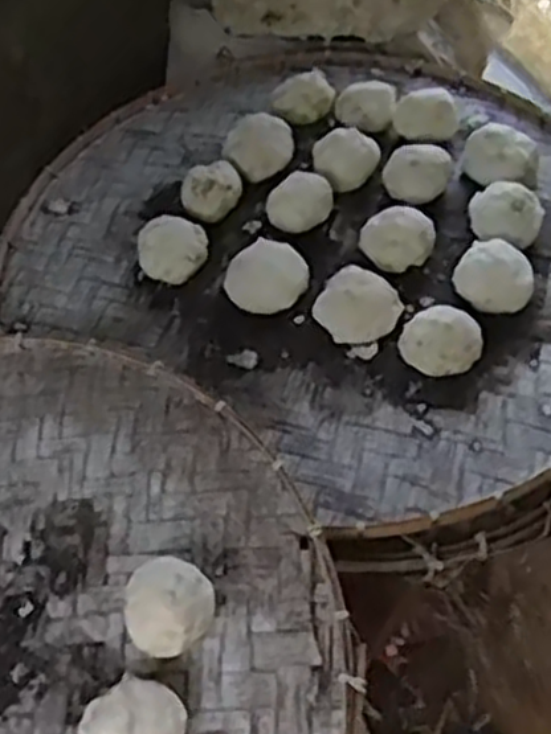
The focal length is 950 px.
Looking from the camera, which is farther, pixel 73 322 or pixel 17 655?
pixel 73 322

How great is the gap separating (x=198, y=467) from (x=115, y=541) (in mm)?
98

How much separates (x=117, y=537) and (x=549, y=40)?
202.7 centimetres

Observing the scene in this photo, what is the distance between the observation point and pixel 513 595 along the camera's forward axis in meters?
1.531

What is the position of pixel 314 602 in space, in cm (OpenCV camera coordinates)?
(3.3, 19.7, 80.9)

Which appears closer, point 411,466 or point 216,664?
point 216,664

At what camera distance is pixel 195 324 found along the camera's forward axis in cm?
101.0

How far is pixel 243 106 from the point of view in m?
1.240

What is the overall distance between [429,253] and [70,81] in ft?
1.827

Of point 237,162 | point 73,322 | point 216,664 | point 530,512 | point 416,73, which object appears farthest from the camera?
point 416,73

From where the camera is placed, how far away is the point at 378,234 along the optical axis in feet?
3.301

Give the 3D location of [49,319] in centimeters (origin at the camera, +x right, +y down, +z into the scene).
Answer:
(-24.3, -5.2, 102.5)

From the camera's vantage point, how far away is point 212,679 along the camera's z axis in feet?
2.585

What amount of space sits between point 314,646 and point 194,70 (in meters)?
0.910

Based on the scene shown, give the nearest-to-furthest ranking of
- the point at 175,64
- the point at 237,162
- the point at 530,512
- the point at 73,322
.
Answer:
the point at 530,512 → the point at 73,322 → the point at 237,162 → the point at 175,64

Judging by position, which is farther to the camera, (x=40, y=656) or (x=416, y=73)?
(x=416, y=73)

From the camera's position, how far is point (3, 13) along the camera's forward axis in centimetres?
112.8

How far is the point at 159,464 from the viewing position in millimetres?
879

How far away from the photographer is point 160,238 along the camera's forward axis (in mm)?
1029

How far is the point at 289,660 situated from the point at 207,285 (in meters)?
0.432

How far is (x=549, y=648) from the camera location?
147.4cm

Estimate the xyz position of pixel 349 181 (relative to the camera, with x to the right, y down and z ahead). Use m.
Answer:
(0.084, -0.212, 1.085)

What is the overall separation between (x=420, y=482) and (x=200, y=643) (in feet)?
0.802
